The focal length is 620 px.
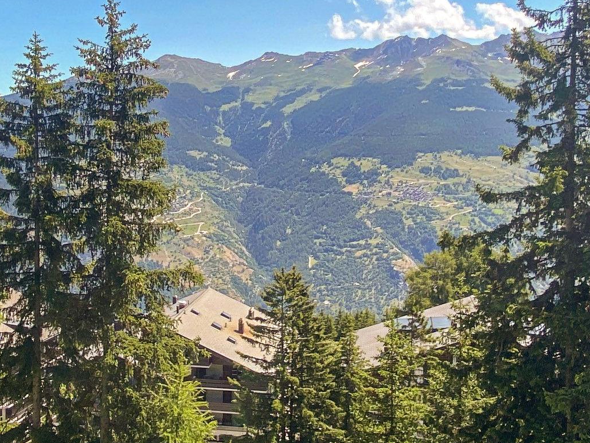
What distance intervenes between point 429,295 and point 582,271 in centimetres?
4287

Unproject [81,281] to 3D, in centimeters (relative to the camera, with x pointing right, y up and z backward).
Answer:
(-530, -144, -1550)

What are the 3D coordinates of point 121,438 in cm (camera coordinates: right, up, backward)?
(-436, -533, -1612)

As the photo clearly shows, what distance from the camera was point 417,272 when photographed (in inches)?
2541

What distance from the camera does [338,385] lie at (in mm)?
31225

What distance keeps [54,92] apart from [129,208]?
3365mm

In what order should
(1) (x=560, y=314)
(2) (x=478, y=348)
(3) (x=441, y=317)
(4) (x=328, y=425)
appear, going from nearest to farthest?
(1) (x=560, y=314)
(2) (x=478, y=348)
(4) (x=328, y=425)
(3) (x=441, y=317)

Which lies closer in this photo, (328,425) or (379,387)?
(379,387)

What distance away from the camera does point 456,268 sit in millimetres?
48713

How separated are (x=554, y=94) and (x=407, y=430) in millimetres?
9018

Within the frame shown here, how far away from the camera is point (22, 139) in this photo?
48.1ft

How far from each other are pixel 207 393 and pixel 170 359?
1241 inches

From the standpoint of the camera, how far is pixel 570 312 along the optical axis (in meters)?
14.5

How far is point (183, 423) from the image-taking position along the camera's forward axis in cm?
1599

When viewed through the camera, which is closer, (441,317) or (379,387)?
(379,387)

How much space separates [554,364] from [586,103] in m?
6.12

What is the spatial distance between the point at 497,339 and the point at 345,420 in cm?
1520

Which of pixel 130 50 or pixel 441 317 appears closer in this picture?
pixel 130 50

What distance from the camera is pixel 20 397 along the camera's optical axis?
631 inches

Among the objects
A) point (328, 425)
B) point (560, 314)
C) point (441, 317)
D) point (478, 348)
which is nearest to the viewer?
point (560, 314)

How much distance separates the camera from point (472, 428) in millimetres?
16416

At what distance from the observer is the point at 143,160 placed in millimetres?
15245

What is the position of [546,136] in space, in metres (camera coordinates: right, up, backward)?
(5.85, 2.02, -14.70)
